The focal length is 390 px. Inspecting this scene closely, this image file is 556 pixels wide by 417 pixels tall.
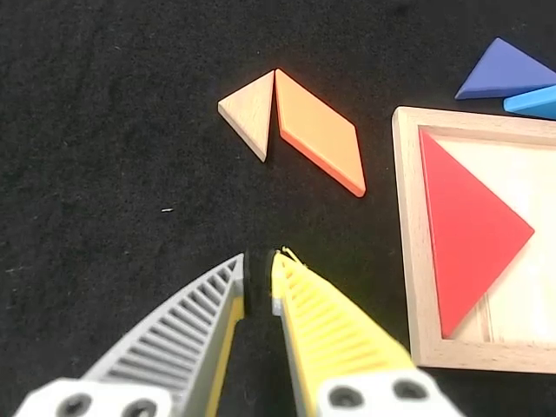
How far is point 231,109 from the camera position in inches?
7.42

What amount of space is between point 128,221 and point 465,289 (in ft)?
0.48

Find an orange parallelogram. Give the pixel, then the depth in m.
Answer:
(321,130), 0.185 m

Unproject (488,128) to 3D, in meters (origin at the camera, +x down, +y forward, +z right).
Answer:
(-0.038, 0.200, 0.111)

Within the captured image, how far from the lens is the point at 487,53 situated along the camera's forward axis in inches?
8.33

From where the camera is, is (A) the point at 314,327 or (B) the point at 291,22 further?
(B) the point at 291,22

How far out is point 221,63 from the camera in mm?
203

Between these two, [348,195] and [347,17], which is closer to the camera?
[348,195]

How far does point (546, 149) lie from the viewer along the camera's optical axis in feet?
0.66

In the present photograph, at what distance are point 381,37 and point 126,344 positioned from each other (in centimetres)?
20.3

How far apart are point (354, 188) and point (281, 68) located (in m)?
0.08

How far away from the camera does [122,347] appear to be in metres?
0.09

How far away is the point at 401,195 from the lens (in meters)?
0.18

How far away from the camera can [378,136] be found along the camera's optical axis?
0.645 feet

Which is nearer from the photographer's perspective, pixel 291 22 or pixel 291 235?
pixel 291 235

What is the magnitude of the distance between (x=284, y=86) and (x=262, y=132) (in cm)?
2.6

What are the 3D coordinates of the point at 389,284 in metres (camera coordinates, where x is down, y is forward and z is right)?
(0.035, 0.170, 0.052)

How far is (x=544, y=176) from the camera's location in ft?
0.64

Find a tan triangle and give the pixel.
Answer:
[249, 112]
